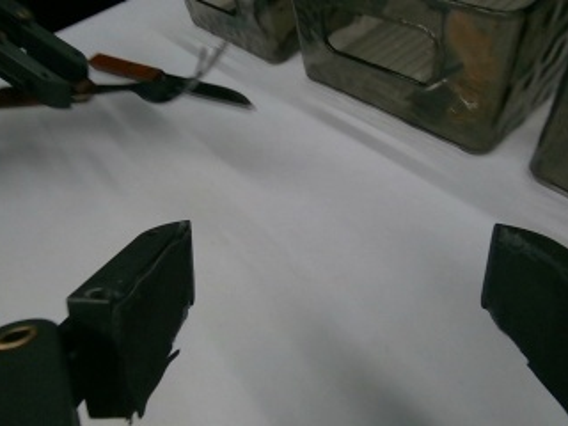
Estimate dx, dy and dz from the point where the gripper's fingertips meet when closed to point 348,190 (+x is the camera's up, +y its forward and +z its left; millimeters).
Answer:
(19, 97, -22)

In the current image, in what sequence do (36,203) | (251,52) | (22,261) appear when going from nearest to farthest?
(22,261), (36,203), (251,52)

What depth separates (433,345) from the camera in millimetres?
148

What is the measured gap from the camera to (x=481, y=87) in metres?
0.176

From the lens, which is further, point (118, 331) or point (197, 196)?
point (197, 196)

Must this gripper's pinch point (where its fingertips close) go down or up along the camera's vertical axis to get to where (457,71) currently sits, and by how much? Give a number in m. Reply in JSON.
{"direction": "up", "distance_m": 0.074}

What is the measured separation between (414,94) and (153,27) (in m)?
0.325

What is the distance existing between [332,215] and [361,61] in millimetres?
100

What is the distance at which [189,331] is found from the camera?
17.9 cm

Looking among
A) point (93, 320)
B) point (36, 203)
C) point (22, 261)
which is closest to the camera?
point (93, 320)

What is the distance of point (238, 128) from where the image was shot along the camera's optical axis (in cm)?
26.9

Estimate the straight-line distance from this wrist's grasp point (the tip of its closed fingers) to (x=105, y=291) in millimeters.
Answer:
64

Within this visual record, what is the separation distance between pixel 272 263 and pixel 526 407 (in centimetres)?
11.6

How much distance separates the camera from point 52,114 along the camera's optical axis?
1.132 feet

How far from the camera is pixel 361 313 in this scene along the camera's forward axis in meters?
0.164

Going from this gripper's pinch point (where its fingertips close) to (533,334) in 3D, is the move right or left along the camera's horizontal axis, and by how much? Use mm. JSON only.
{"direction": "right", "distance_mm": 38}

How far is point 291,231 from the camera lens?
0.659ft

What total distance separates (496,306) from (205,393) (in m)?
0.120

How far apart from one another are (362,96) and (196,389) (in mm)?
193

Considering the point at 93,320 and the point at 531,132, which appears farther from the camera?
the point at 531,132

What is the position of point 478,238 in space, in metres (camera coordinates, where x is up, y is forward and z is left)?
(-0.012, 0.172, -0.089)

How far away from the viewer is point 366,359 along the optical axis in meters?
0.151

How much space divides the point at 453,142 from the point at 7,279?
266 mm

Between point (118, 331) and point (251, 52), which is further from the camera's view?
point (251, 52)

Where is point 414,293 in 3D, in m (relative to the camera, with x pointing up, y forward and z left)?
(-0.035, 0.163, -0.056)

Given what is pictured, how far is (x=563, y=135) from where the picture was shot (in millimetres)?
159

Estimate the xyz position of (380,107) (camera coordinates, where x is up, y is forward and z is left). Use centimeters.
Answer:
(6.6, 24.0, -6.1)
